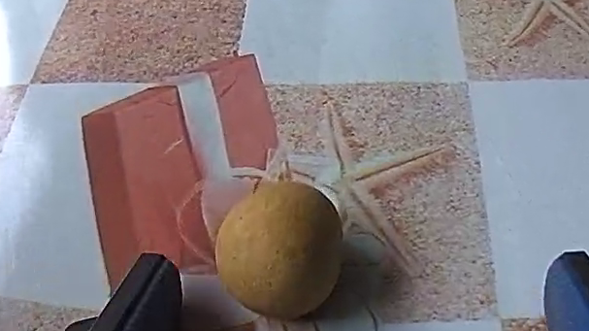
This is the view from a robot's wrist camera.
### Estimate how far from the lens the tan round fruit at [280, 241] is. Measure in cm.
10.7

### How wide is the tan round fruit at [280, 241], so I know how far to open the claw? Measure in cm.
2.4

